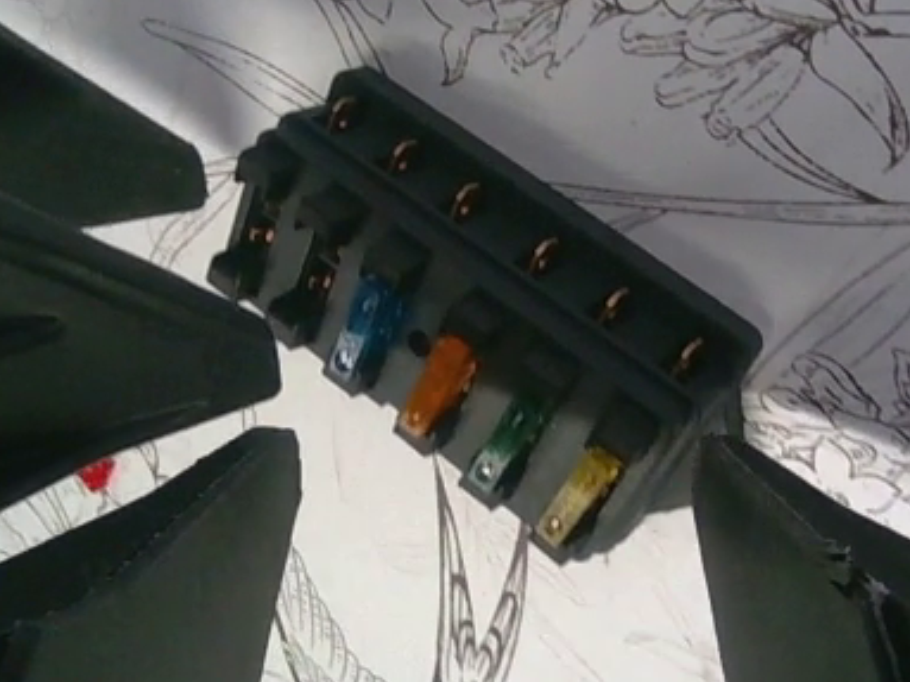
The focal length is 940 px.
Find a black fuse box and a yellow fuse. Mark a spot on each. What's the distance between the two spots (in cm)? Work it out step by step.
Black fuse box: at (535, 352), depth ≈ 15.1 cm
Yellow fuse: at (599, 466), depth ≈ 14.5 cm
Gap across the image ≈ 2.0 cm
Depth gap = 15.1 − 14.5 = 0.6 cm
Straight-line distance = √(gap across the image² + depth gap²) = √(2.0² + 0.6²) = 2.1 cm
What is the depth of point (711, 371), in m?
0.154
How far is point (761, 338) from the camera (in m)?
0.159
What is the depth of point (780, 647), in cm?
10.6
